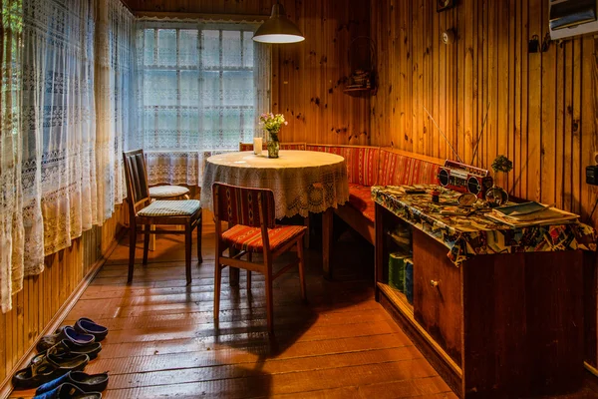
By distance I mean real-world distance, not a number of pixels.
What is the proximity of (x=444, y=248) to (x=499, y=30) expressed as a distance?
4.59 ft

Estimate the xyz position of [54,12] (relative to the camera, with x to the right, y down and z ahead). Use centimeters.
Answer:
(-124, -95, 243)

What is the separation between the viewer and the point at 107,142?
3.57m

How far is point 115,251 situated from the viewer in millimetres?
4156

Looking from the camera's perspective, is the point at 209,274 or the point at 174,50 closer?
the point at 209,274

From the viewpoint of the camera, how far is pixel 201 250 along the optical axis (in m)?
4.16

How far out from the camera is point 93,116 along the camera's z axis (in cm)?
313

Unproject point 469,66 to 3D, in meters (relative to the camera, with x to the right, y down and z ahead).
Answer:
(1.08, -0.84, 3.03)

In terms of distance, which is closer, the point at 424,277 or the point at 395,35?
the point at 424,277

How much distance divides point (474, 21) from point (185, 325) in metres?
2.51

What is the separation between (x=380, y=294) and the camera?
2979 millimetres

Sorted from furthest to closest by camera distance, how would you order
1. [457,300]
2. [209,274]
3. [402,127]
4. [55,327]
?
[402,127] → [209,274] → [55,327] → [457,300]

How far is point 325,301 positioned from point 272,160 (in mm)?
1062

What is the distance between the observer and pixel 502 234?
6.04 ft

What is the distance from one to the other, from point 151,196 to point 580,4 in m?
3.34

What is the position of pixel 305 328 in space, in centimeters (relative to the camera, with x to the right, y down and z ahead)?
(4, 71, 264)

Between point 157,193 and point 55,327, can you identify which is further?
point 157,193

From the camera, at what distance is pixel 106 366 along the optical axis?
224cm

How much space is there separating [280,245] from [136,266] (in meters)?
1.62

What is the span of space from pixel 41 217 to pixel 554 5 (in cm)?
247

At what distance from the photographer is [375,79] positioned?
495cm

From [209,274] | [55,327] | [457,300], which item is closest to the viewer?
[457,300]

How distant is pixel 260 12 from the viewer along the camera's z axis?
16.3ft
